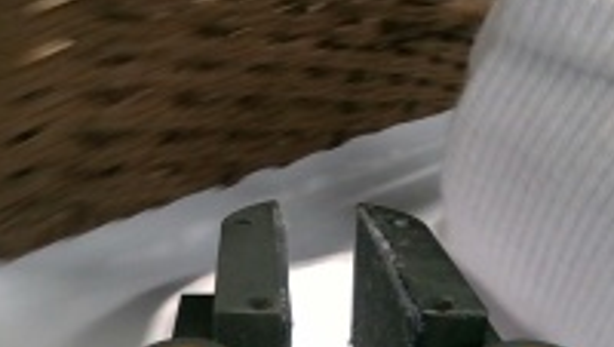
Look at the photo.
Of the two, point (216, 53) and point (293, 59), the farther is point (293, 59).
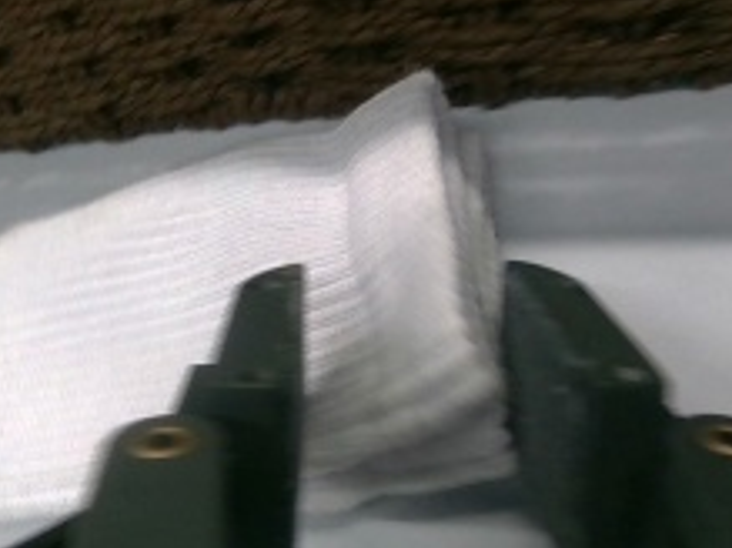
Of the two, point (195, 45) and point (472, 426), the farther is point (195, 45).
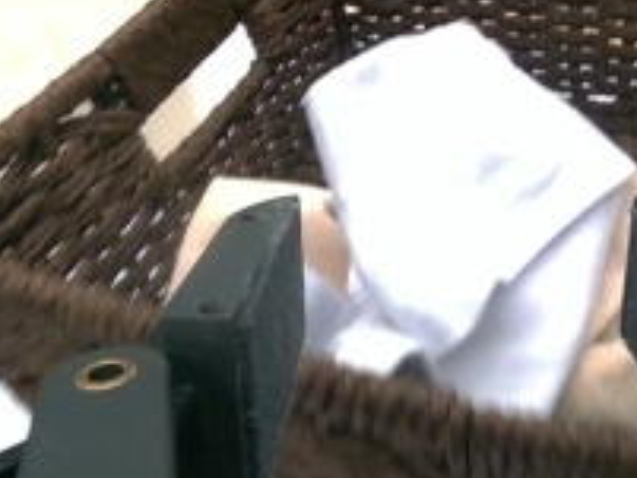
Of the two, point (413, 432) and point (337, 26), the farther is point (337, 26).
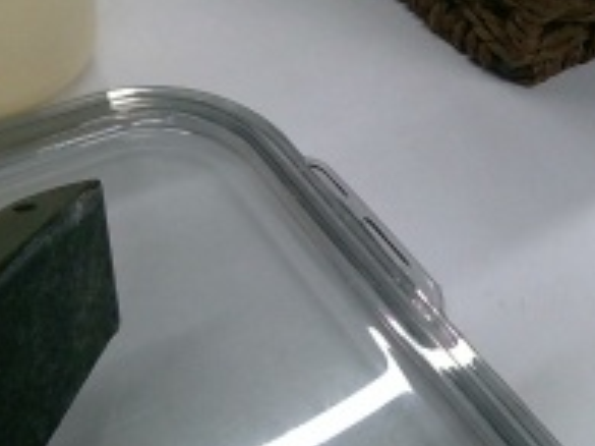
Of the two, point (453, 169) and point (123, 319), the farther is point (453, 169).
